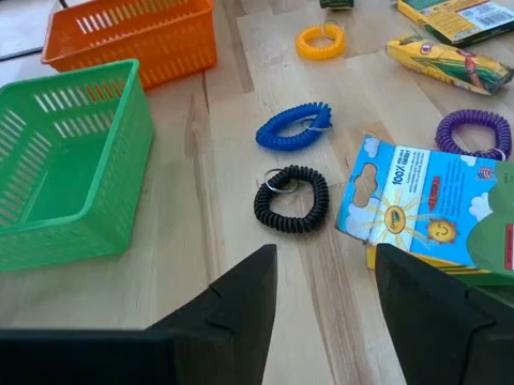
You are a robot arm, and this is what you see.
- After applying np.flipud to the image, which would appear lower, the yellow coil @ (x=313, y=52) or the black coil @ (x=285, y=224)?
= the yellow coil
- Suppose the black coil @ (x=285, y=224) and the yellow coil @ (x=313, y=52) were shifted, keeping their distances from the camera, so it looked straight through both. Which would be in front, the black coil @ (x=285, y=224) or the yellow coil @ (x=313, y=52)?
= the black coil
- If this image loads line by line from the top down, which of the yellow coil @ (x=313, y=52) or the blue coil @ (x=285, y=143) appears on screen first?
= the yellow coil
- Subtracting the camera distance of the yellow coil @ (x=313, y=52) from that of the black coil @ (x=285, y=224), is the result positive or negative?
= negative
